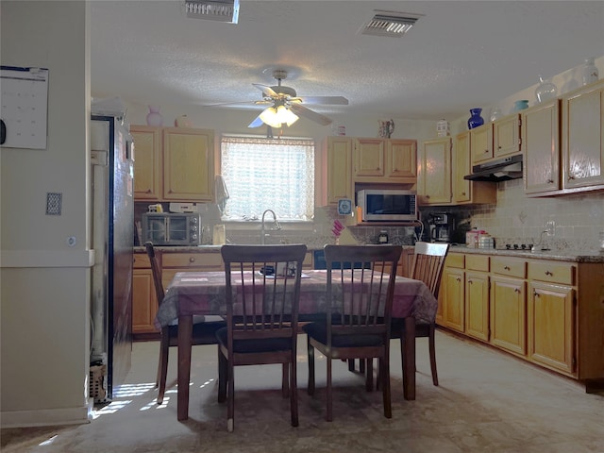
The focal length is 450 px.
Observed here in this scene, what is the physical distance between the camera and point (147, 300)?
4273 millimetres

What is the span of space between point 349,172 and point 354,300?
2808 millimetres

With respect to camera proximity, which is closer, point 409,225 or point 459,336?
point 459,336

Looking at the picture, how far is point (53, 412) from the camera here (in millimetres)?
2346

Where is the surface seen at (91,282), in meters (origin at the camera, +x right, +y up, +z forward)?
(-1.19, -0.32, 2.54)

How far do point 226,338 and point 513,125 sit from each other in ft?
10.3

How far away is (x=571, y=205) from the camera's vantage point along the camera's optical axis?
3.72m

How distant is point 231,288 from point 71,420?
111 cm

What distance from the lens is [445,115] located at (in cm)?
535

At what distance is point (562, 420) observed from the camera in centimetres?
242

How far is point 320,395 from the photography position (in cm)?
276

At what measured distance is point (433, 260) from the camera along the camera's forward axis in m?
3.15

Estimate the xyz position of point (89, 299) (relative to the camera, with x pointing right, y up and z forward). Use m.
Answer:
(-1.15, -0.40, 2.44)

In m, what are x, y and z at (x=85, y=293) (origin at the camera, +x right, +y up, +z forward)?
(-1.15, -0.35, 2.38)

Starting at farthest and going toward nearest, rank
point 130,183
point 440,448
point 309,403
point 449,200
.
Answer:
point 449,200
point 130,183
point 309,403
point 440,448

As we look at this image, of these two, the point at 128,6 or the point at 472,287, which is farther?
the point at 472,287

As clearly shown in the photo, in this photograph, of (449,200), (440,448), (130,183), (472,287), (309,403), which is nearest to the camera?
(440,448)

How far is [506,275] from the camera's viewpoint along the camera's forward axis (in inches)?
142

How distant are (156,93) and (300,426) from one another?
11.8 feet

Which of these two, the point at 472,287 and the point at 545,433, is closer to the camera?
the point at 545,433

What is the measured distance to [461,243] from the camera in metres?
5.29

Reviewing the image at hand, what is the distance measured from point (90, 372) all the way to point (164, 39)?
90.9 inches

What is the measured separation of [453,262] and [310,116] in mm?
1998
